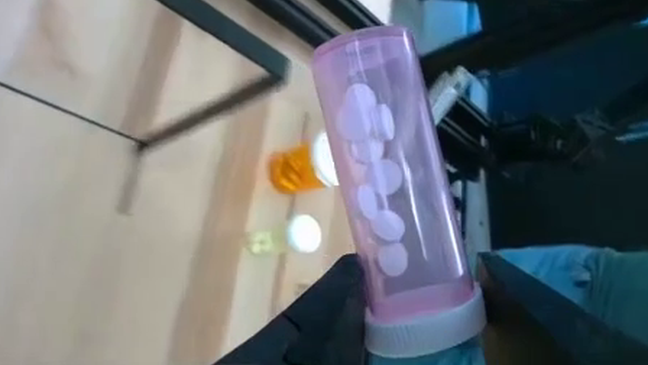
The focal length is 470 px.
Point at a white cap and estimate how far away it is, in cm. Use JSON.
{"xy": [303, 232], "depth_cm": 33.8}
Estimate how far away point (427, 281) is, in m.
0.091
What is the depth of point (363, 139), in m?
0.091
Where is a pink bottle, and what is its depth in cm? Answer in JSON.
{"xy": [424, 315], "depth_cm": 8.9}
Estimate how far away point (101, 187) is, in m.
0.257
